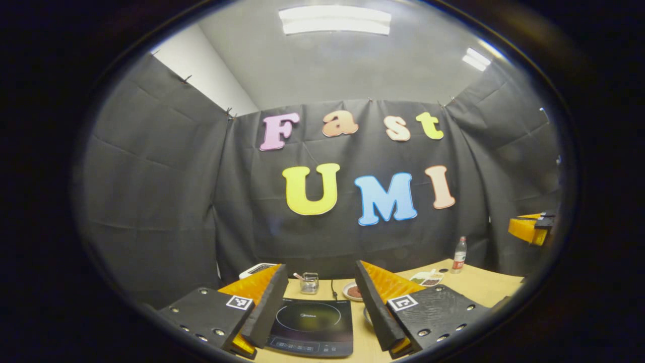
What's the camera's distance to the point at x=360, y=127?
A) 107.3 centimetres B) 49.7 centimetres C) 231.8 centimetres
A
What's the camera's distance to the point at x=320, y=255?
A) 86.6 centimetres B) 60.0 centimetres
A
What's the camera's distance to the point at x=250, y=175?
A) 162.2 centimetres B) 100.9 centimetres
B
What's the camera's distance to the point at x=371, y=142?
A) 334.3 centimetres B) 102.4 centimetres C) 185.0 centimetres
B
